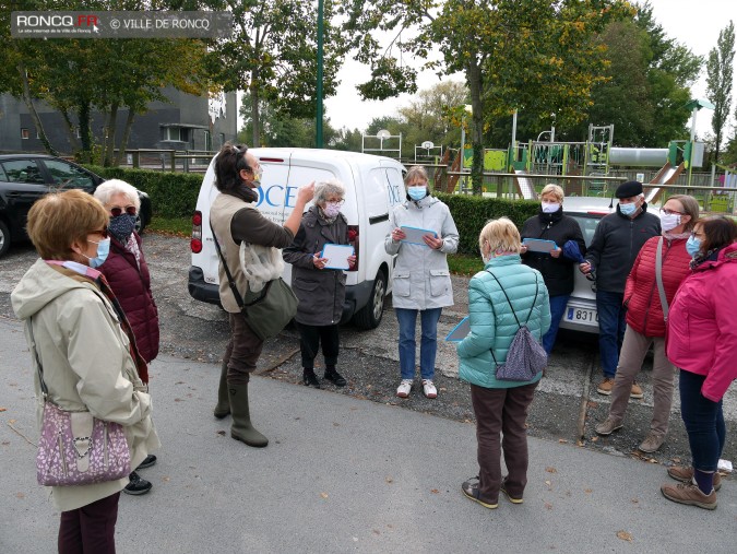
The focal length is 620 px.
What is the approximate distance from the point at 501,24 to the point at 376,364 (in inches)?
336

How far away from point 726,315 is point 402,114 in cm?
7803

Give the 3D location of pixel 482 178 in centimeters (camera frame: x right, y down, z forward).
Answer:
(238, -206, 1295)

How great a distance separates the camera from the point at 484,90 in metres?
13.5

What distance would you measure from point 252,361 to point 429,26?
10.7 m

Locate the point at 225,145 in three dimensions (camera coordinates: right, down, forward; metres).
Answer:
(-0.88, -0.80, 3.79)

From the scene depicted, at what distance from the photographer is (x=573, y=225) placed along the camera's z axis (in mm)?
5297

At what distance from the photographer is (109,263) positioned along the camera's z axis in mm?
3271

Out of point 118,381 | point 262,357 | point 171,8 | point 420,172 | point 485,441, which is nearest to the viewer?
point 118,381

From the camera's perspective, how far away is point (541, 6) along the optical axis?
11414 millimetres

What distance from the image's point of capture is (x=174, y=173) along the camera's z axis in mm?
14195

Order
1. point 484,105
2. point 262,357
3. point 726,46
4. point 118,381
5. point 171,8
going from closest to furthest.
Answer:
point 118,381 → point 262,357 → point 484,105 → point 171,8 → point 726,46

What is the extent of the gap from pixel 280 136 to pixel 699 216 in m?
65.9

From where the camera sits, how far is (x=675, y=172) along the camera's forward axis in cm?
2077

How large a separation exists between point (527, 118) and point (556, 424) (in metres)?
46.4

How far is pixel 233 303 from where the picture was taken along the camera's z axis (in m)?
3.94

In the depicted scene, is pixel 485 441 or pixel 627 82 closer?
pixel 485 441

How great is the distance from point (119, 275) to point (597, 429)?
3.38 meters

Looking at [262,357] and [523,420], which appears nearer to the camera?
[523,420]

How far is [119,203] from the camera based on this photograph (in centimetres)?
332

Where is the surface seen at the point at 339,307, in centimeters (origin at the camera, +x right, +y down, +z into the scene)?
(-24, 25, 511)

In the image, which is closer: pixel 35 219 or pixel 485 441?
pixel 35 219

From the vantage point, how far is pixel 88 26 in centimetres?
1533
